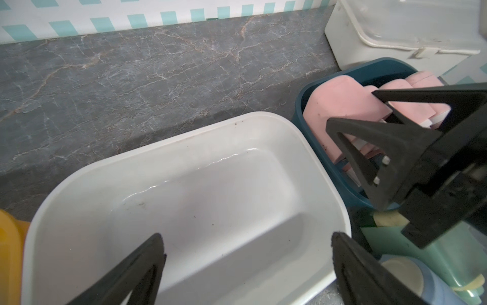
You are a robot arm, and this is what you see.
Relative to where the gripper currently aims, the white bin at (425, 33) lies 297 millimeters to the right and 120 millimeters up.
The forward offset of the white bin at (425, 33) from the gripper's fingertips along the gripper's pointing direction is 268 millimeters.
